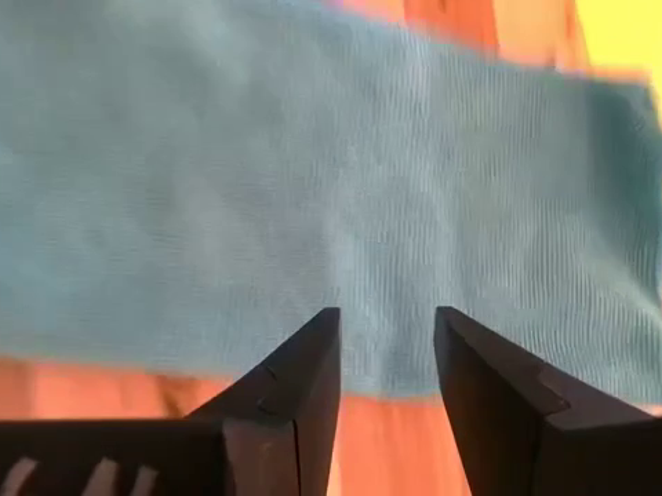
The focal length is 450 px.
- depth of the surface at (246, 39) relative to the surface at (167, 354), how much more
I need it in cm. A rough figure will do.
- The gap is 2 cm.
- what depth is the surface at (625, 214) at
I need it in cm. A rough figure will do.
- The surface at (625, 214) sits about 19 cm away.
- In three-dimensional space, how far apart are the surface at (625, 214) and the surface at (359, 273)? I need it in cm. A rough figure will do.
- Roughly 13 cm in a straight line.
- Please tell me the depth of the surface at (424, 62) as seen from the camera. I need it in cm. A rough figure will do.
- It's roughly 18 cm from the lens.
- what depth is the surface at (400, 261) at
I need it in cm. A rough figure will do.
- It's 17 cm away.
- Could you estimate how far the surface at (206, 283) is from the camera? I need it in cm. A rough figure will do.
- Maybe 15 cm.
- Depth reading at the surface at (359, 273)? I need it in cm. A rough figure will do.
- The depth is 16 cm.
